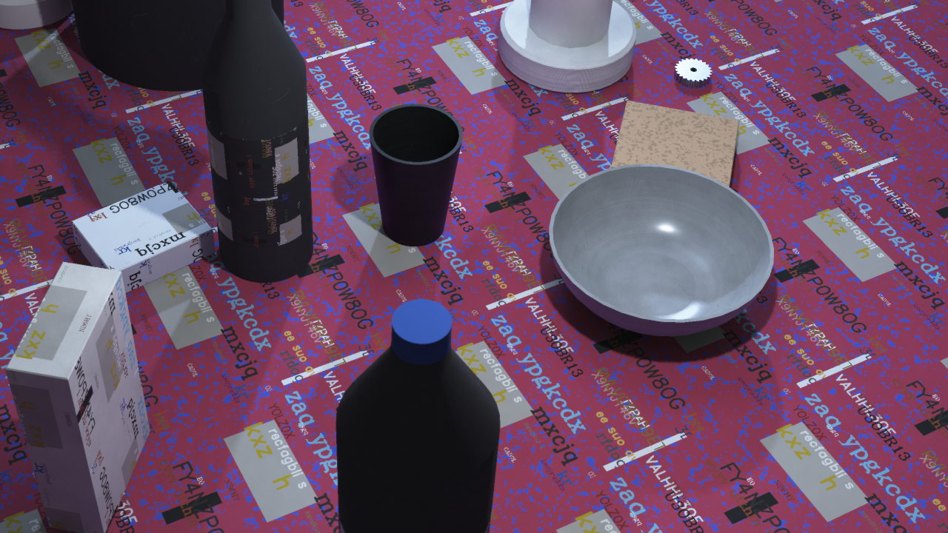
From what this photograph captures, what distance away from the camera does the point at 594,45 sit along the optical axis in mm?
1340

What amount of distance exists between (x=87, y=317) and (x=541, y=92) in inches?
22.60

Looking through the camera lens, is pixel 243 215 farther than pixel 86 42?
No

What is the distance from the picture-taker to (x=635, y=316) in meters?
1.075

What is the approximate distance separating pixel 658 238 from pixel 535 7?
0.268 meters

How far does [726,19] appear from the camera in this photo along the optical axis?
1.439 meters

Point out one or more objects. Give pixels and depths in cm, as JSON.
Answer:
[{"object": "gear", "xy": [692, 73], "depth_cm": 136.1}]

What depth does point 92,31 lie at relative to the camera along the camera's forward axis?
51.17 inches

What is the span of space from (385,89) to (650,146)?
0.255m

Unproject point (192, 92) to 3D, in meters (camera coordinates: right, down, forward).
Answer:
(-0.257, -0.159, 1.318)

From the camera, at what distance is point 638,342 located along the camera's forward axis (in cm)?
113.1

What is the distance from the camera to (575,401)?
1086 millimetres

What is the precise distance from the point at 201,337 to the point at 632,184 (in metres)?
0.374

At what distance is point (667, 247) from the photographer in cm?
119.9

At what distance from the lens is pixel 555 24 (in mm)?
1321

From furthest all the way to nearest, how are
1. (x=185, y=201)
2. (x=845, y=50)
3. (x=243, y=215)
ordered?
(x=845, y=50) > (x=185, y=201) > (x=243, y=215)

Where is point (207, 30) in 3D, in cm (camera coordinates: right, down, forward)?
(-23.7, -20.9, 127.7)

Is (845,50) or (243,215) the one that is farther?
(845,50)
